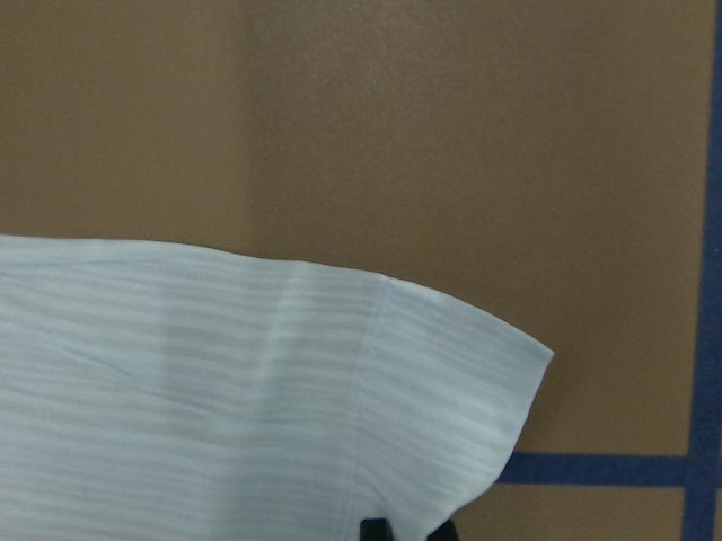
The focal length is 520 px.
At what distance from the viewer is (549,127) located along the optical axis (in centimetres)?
15.4

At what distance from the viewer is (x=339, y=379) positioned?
0.509 feet

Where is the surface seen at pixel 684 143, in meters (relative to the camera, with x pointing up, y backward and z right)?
(0.037, -0.154, 0.095)

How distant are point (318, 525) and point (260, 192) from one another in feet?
0.333

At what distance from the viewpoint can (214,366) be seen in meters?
0.157

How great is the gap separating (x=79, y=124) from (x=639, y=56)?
0.166 metres

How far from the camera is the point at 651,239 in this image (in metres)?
0.155

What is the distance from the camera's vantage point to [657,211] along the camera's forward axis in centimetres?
15.5

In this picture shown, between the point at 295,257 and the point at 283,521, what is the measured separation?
0.262ft

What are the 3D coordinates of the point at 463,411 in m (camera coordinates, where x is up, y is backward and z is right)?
(-0.042, -0.153, 0.030)

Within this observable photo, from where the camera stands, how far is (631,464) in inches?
6.22

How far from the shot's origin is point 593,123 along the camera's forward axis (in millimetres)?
154

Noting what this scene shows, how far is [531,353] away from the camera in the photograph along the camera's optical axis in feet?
0.506

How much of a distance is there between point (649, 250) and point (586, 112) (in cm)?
4.5

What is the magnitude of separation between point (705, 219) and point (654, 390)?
0.053 m

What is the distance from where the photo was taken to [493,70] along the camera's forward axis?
0.502 ft

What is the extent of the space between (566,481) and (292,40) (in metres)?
0.156

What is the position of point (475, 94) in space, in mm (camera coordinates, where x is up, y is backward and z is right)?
(51, -153, 33)
